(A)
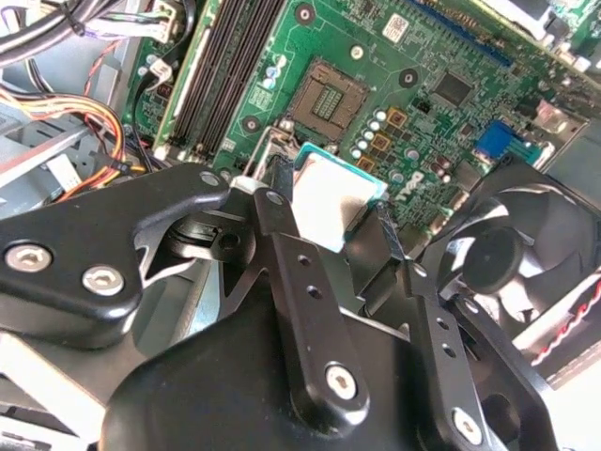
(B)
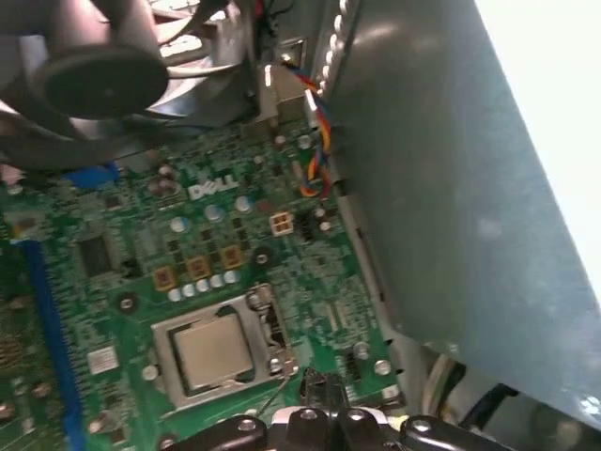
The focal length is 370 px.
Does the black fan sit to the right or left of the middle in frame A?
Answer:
right
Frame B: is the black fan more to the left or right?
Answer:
left
